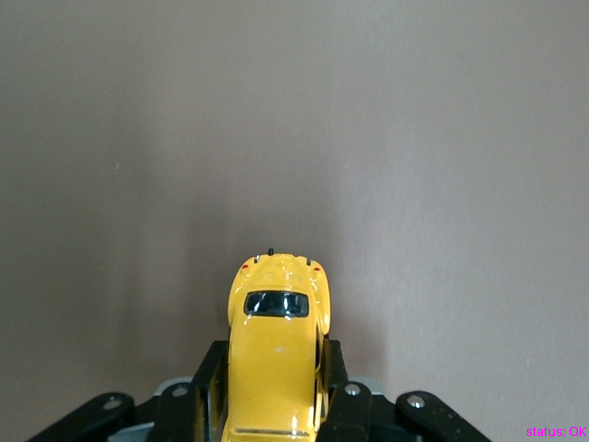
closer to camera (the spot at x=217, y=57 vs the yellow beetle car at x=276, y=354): yellow beetle car at x=276, y=354
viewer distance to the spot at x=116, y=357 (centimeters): 17.2
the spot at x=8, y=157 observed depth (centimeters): 18.5
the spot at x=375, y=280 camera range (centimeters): 17.1
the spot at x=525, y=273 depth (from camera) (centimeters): 16.9
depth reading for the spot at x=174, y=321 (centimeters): 17.3
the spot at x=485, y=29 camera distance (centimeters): 18.3
